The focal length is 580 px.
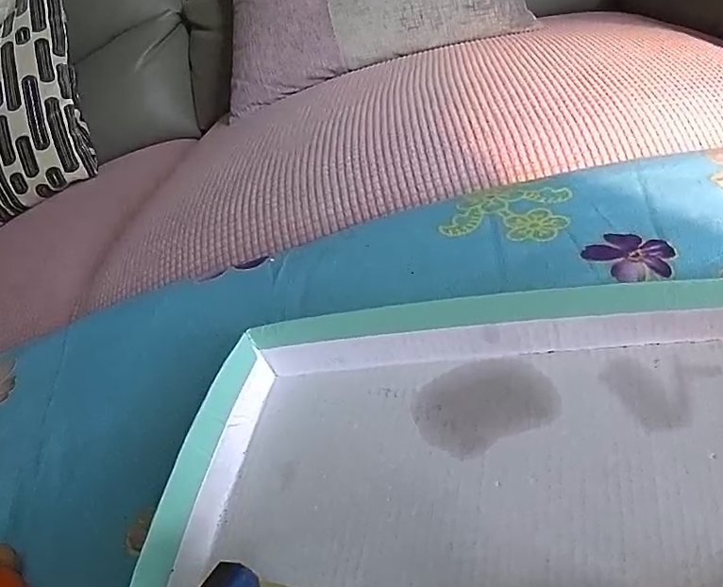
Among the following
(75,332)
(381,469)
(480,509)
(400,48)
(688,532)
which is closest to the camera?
(688,532)

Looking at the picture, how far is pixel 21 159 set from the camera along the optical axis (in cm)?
81.5

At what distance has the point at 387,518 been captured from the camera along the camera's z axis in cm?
20.2

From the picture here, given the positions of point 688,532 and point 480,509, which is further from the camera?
point 480,509

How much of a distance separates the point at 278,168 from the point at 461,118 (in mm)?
169

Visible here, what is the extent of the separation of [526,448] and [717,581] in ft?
0.286

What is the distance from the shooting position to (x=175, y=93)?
945mm

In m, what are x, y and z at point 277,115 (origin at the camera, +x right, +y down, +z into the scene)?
(-0.106, -0.212, 0.665)

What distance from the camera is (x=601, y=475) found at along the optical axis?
0.183 meters

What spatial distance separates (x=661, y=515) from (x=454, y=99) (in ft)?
1.385

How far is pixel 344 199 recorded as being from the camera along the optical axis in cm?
45.0

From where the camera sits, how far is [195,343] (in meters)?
0.344

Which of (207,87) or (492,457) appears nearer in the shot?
(492,457)

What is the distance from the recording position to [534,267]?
29.0 cm

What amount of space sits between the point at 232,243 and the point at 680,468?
1.247ft

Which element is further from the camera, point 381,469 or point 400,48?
point 400,48

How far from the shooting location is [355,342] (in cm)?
26.5

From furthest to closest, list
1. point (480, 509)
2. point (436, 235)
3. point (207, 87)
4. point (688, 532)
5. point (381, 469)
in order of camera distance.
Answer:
point (207, 87) → point (436, 235) → point (381, 469) → point (480, 509) → point (688, 532)

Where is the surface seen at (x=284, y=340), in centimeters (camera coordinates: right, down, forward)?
(-3.7, 2.1, 27.4)

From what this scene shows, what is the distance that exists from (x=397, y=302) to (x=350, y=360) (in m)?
0.048

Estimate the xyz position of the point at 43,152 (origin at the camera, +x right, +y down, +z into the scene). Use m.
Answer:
(-0.520, -0.247, 0.822)

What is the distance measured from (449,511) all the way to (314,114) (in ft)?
1.637

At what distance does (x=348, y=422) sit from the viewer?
0.811 ft
